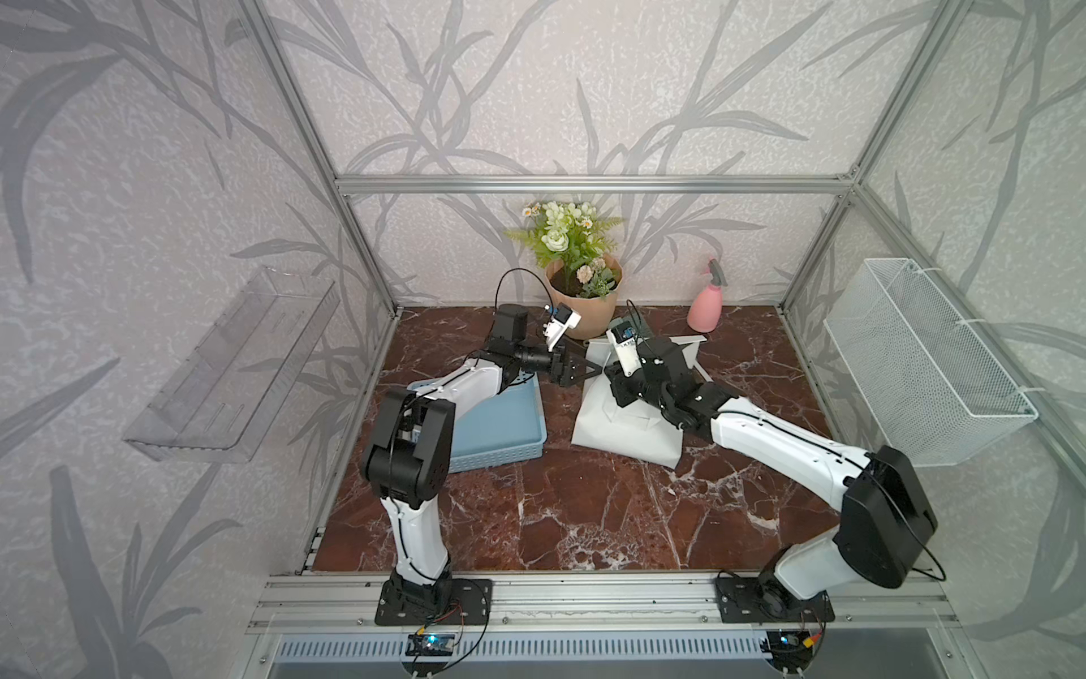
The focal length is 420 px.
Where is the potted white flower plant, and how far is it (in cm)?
(573, 241), 94.3 cm
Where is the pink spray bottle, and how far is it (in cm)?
(705, 316), 114.6 cm
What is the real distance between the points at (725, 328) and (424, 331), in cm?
85.7
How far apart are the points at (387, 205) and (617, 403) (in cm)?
74.7
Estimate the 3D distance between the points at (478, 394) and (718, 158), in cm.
75.0
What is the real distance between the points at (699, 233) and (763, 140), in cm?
25.7
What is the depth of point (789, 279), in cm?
121.2
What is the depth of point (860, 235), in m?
0.980
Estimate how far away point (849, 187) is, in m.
0.962
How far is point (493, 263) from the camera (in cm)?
117.0
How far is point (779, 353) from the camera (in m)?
1.142
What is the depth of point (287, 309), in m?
0.837
